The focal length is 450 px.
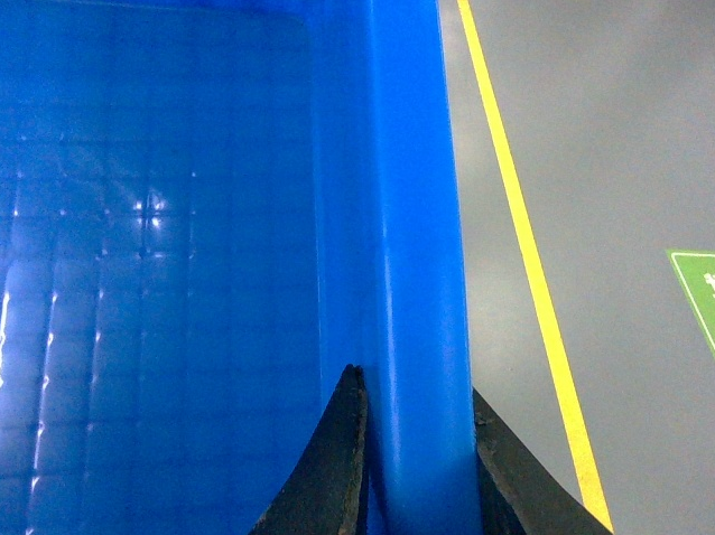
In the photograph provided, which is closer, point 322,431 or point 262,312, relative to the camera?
point 322,431

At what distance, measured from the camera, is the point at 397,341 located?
0.075m

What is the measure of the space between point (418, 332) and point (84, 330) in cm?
20.1

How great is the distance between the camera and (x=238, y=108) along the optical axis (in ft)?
0.829

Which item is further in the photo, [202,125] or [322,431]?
[202,125]

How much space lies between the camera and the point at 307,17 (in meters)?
0.272

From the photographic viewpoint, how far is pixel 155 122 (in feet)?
0.796

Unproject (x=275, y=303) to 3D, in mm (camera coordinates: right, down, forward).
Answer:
(-42, 19, 230)

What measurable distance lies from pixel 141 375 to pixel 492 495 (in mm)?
194

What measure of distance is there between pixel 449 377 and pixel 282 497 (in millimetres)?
31

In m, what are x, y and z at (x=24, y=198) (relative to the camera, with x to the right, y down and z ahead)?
(-0.167, -0.034, 0.227)

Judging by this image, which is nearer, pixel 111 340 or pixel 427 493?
pixel 427 493

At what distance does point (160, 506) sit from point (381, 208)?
0.196 m

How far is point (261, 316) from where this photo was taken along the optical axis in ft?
0.743

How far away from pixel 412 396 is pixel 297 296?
0.560ft

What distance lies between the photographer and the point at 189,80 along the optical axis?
255 millimetres

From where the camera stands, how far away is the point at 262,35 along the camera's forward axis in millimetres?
268

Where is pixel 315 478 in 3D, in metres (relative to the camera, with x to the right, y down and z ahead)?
(-0.006, 0.031, 0.064)

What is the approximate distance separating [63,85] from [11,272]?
0.350ft

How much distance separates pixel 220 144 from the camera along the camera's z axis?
9.62 inches

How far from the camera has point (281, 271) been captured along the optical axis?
0.237m
